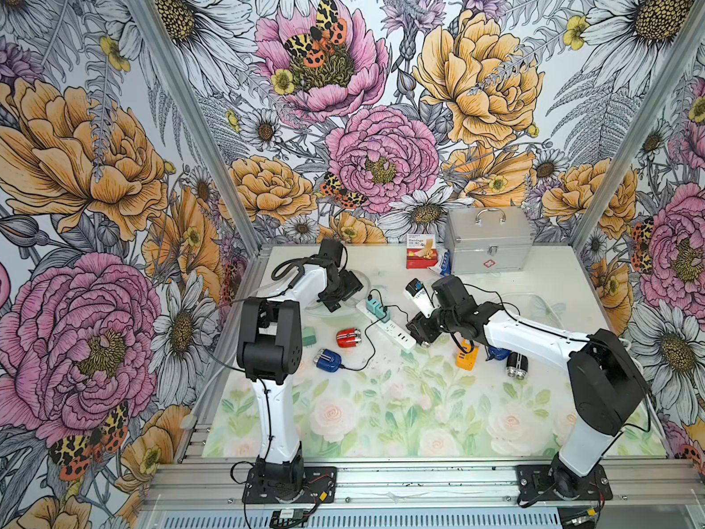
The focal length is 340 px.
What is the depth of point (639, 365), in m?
0.945
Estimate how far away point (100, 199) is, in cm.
62.9
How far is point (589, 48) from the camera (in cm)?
79.6
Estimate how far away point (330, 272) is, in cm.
77.5
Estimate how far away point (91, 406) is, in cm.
61.5
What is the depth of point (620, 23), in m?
0.763
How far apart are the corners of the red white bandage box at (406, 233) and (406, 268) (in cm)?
13.8
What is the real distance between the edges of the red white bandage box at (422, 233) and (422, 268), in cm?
14.0
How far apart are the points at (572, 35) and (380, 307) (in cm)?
81.6
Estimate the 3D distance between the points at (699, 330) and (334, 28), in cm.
107.6
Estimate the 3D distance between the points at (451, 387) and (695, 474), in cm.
58.0
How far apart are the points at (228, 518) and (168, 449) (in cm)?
23.7
